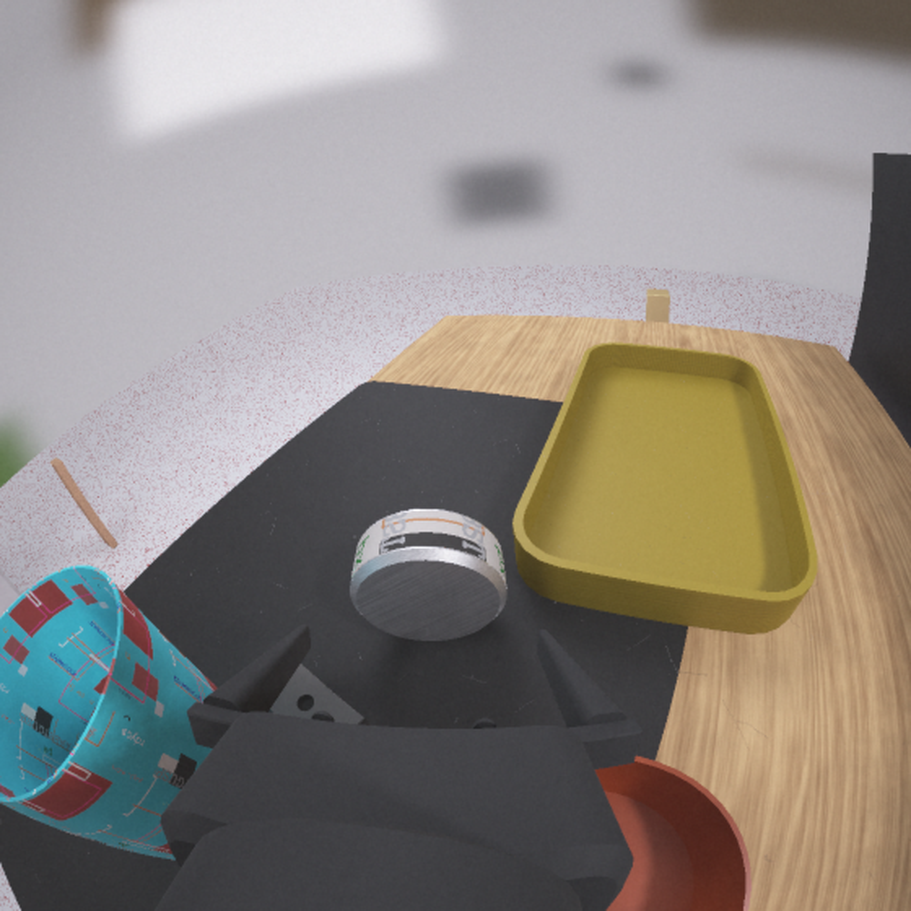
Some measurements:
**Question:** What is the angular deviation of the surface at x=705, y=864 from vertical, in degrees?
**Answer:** 16

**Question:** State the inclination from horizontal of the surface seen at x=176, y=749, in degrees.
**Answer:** 89

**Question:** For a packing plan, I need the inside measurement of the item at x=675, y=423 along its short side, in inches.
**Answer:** 8

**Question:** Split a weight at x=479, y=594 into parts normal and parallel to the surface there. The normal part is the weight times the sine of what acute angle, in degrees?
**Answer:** 0

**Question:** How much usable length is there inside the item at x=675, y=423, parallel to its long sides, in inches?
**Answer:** 13

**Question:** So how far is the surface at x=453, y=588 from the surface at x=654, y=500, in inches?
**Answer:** 7

